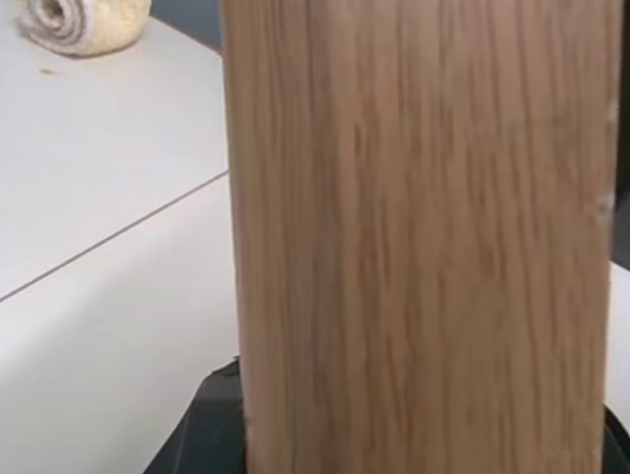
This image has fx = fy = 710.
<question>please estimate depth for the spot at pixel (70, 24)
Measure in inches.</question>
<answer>approx. 21.2 in</answer>
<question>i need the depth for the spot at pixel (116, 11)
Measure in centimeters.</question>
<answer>approx. 56.7 cm</answer>
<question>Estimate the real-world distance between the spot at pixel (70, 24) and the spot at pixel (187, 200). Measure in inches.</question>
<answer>approx. 7.7 in</answer>
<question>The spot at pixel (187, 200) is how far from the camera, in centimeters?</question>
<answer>approx. 44.2 cm</answer>
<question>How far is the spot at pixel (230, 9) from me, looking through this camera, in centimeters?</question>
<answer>approx. 6.7 cm</answer>
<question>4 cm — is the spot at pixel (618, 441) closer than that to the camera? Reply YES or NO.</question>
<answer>NO</answer>
